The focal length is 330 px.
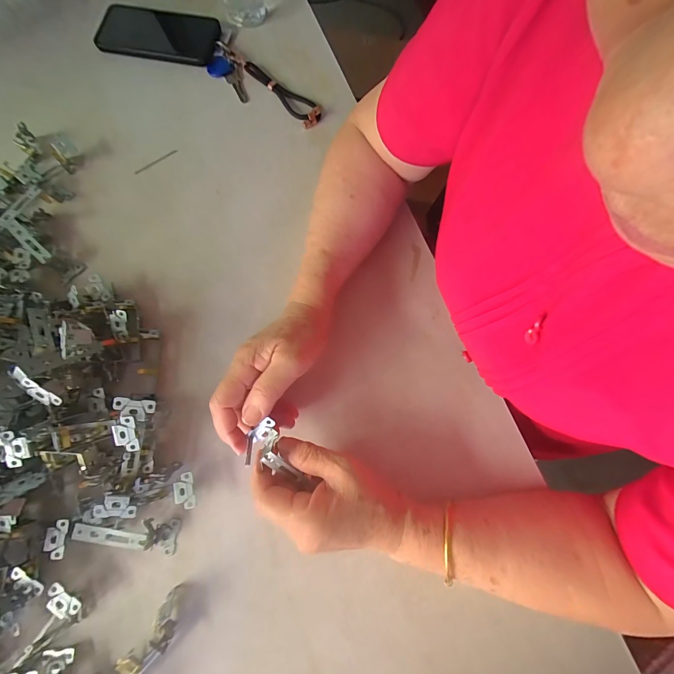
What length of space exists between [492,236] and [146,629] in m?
0.46

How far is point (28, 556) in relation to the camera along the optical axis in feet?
1.01

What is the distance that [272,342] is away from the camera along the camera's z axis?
0.28 metres

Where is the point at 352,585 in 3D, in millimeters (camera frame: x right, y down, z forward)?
(14, 237, 312)

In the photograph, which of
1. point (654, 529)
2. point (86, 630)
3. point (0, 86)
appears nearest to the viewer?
point (654, 529)

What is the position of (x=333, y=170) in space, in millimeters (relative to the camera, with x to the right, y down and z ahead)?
(-3, -176, 346)

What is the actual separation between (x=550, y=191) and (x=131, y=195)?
456 millimetres

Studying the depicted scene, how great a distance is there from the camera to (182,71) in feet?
1.52

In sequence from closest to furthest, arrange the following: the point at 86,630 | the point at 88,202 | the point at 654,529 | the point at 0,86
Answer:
the point at 654,529
the point at 86,630
the point at 88,202
the point at 0,86

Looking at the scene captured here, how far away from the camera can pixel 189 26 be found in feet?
1.58

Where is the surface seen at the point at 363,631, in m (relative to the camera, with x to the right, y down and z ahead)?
(0.025, 0.275, 0.306)

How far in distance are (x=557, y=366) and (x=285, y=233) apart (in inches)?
12.46

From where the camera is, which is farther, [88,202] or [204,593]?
[88,202]

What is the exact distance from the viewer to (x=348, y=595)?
0.31m

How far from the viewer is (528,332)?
239 millimetres

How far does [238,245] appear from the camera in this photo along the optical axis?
0.40m

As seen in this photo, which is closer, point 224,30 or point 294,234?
point 294,234

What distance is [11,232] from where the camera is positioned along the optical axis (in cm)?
37.2

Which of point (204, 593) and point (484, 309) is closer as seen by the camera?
point (484, 309)

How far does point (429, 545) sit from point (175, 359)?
1.015 ft

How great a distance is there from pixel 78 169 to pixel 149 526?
1.422 feet

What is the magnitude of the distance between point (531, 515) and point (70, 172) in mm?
642

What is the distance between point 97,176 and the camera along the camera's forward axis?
41.3cm
